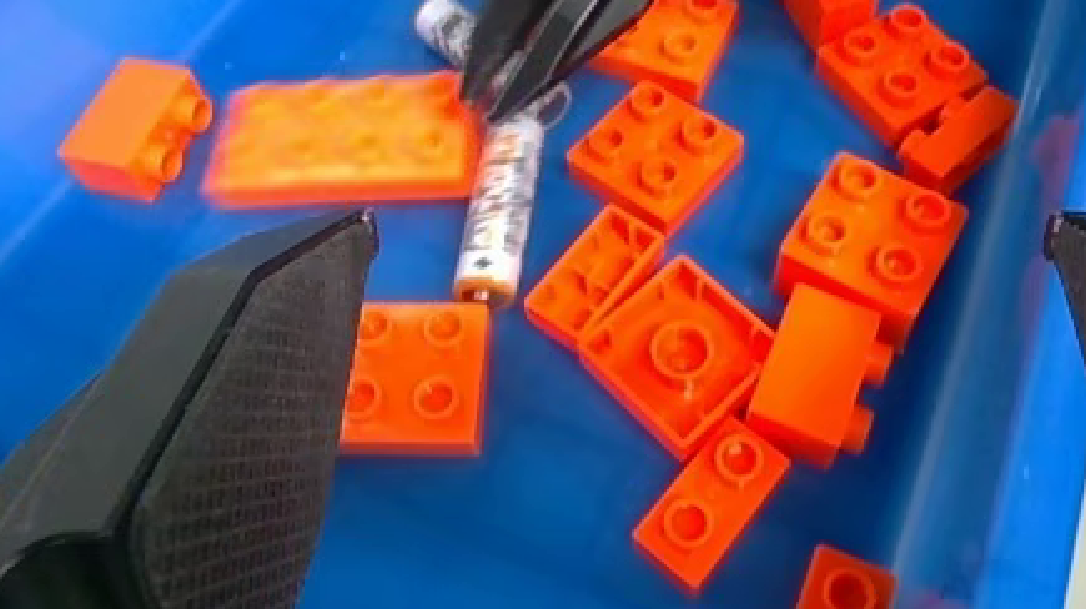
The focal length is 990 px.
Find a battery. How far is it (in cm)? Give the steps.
Pixel: (510, 158)
Edges: (469, 200), (530, 213)
Size in pixels = sqrt((530 - 469)^2 + (213 - 200)^2) = 62 px
True size ≈ 1.4 cm
Depth = focal length * true size / size in pixels = 990 * 1.4 / 62 = 22.4 cm
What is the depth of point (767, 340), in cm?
19.5
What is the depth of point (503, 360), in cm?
20.9
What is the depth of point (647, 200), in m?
0.221
